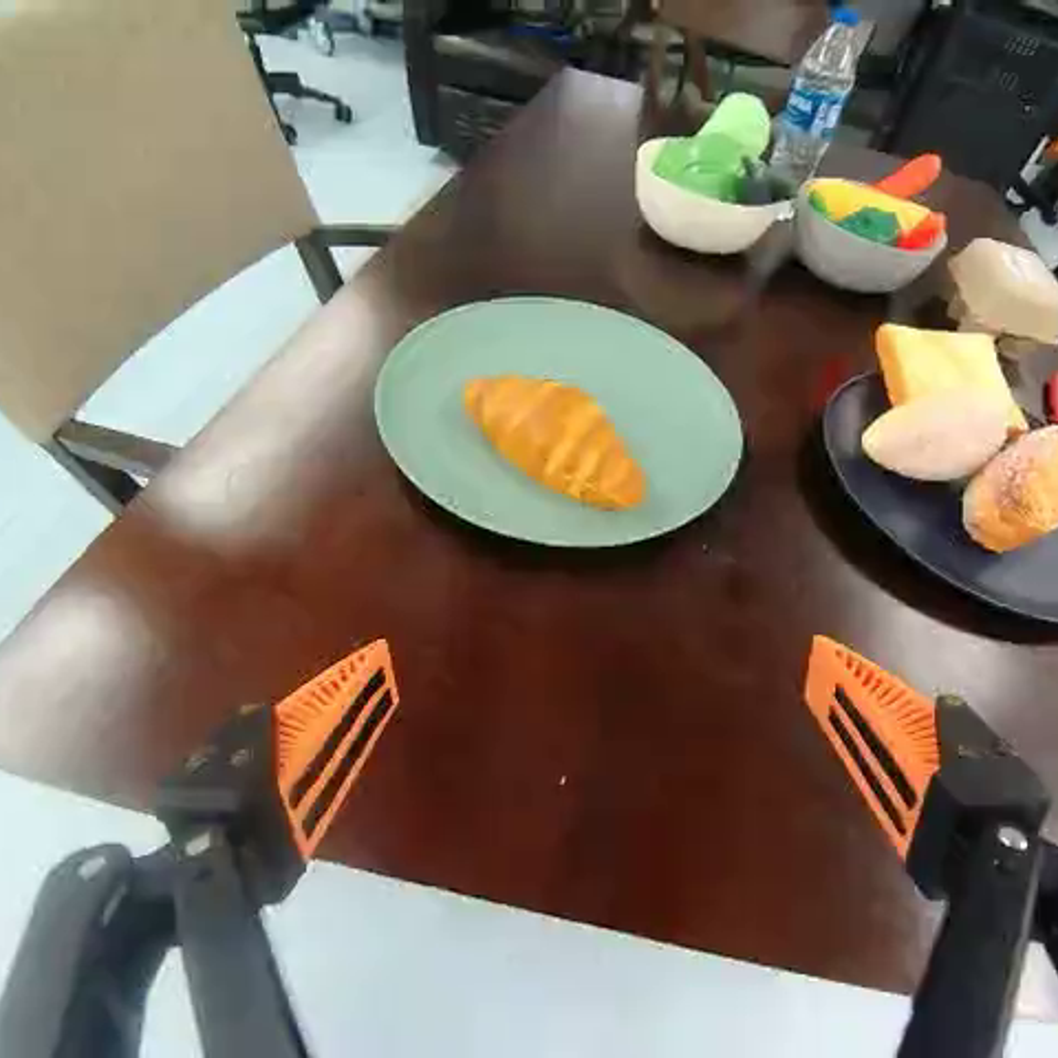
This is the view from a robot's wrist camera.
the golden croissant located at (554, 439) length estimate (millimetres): 136
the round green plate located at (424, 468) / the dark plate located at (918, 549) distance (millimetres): 337
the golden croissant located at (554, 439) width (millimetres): 67
